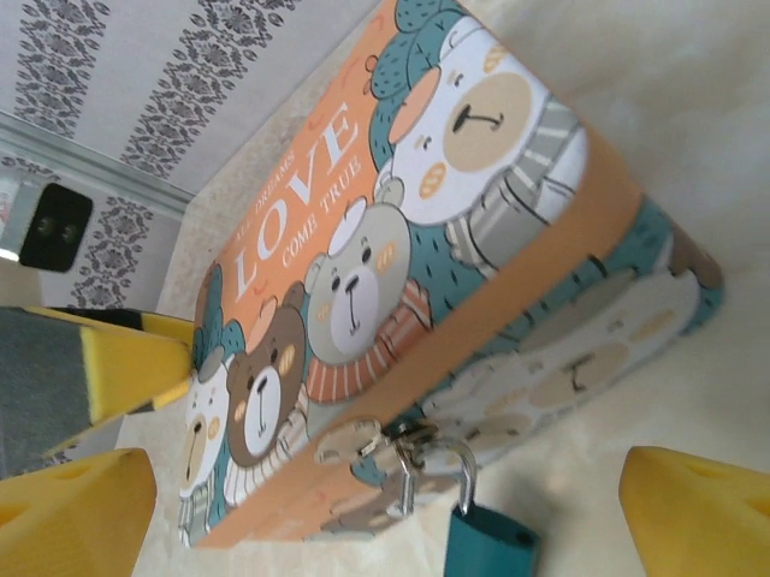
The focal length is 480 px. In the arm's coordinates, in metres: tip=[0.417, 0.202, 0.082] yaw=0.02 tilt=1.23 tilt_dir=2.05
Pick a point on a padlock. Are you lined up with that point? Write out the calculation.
Padlock: at (487, 543)
Going straight down, the gripper lands at: (582, 502)
Offset right in the picture ≈ -0.018 m
Offset up in the picture ≈ -0.010 m
Picture right, in the arm's axes = (cos(yaw), sin(yaw)) = (cos(0.02), sin(0.02)) = (1.000, 0.020)
Picture up, in the arm's axes = (-sin(yaw), cos(yaw)) = (-0.020, 1.000)
Move = offset right × picture right + offset up × picture up = -0.018 × (1.000, 0.020) + (-0.010) × (-0.020, 1.000) = (-0.018, -0.010) m
Goal = tip + move = (0.417, 0.202) + (-0.018, -0.010) = (0.399, 0.192) m
Distance to move = √((-0.018)² + (-0.010)²) = 0.021 m
Lined up (within 0.02 m)? 0.021 ≥ 0.02, so no
